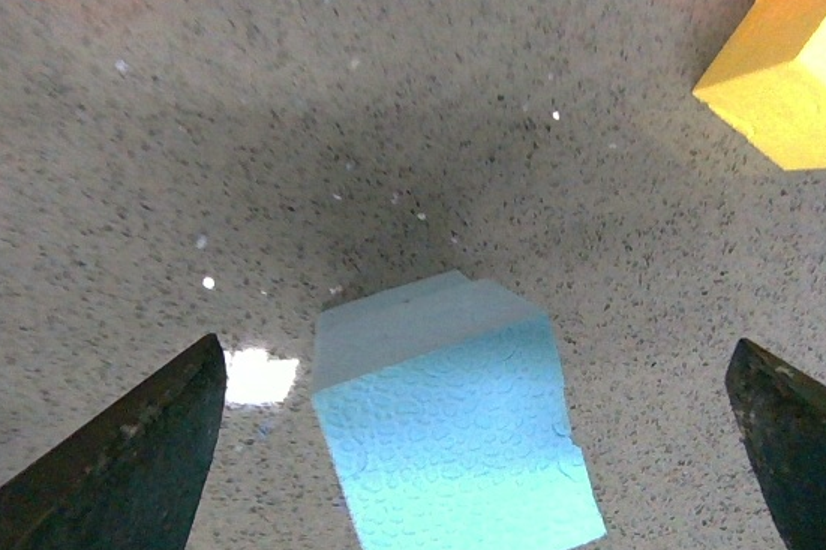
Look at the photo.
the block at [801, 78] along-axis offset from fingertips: 12.8 cm
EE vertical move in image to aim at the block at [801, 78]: up
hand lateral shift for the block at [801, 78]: 12.3 cm to the right
